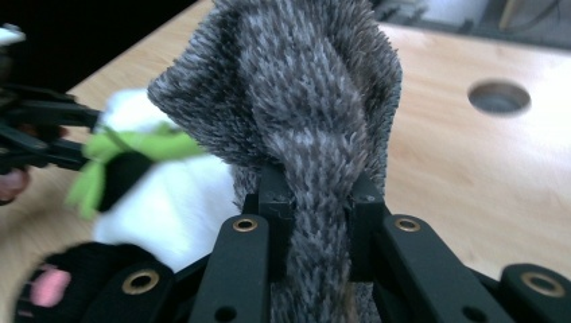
closer to camera (the spot at <500, 49> vs the spot at <288, 41>) = The spot at <288, 41>.
closer to camera (the spot at <392, 195> vs the spot at <315, 125>) = The spot at <315, 125>.
closer to camera (the spot at <508, 234> vs the spot at <296, 41>) = The spot at <296, 41>.
estimated depth of the spot at <441, 194> = 23 centimeters.
estimated 3D distance, the spot at <500, 49> to the spot at <296, 41> = 34 centimeters.
